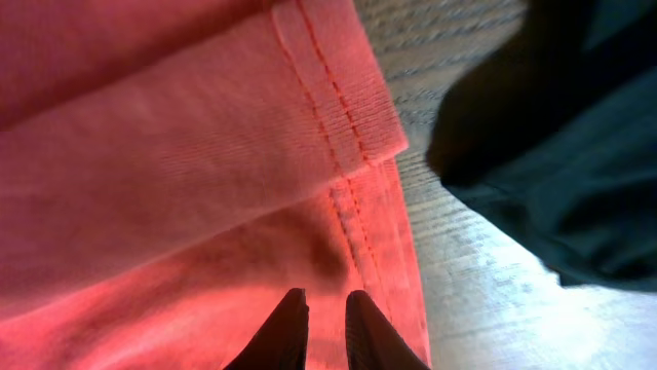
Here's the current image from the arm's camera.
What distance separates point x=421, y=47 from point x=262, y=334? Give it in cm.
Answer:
It's about 7.3 centimetres.
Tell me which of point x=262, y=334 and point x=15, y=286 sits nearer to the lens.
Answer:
Going with point x=262, y=334.
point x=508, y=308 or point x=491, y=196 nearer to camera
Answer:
Point x=491, y=196, by the look of it.
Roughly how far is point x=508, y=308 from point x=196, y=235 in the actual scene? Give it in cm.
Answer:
Looks like 10.5 centimetres.
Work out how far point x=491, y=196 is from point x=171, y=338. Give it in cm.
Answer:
I'd say 11.6 centimetres.
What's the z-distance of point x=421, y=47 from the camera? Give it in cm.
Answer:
About 7.8 centimetres from the camera.
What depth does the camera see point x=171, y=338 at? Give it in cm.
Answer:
Depth: 11.9 centimetres.
